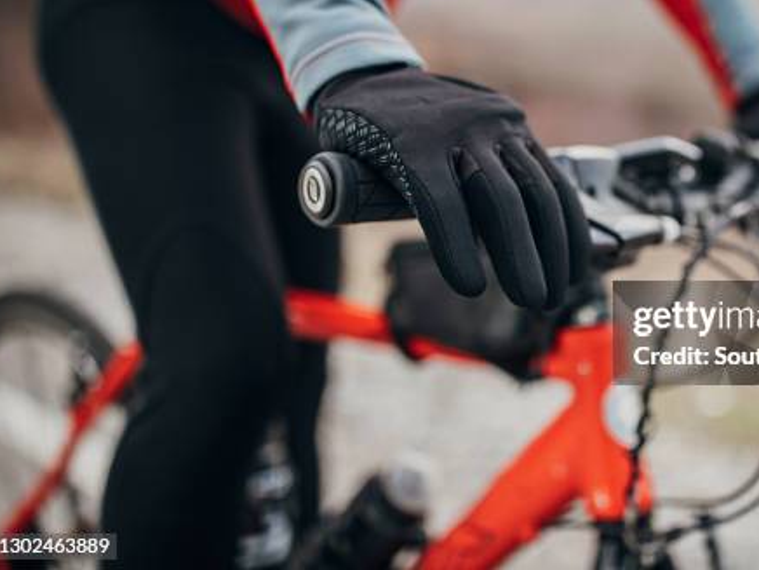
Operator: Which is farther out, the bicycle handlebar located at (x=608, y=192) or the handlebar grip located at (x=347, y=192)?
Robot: the bicycle handlebar
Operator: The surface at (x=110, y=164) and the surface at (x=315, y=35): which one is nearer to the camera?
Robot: the surface at (x=315, y=35)
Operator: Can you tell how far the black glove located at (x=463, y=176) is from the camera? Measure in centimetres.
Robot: 83.6 cm
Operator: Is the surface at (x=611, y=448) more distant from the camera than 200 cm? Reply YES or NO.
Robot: NO
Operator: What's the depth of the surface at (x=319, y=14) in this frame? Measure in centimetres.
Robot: 88.8 cm
